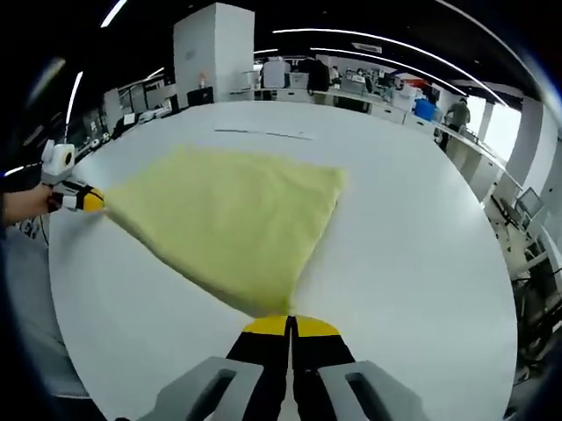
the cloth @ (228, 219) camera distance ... 19.5 centimeters
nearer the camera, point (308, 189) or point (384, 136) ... Point (308, 189)
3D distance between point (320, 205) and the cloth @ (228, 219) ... 10.4 centimeters
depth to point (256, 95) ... 213.9 centimeters
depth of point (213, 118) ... 59.1 centimeters
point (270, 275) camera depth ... 15.1 centimeters
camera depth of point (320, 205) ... 20.8 centimeters
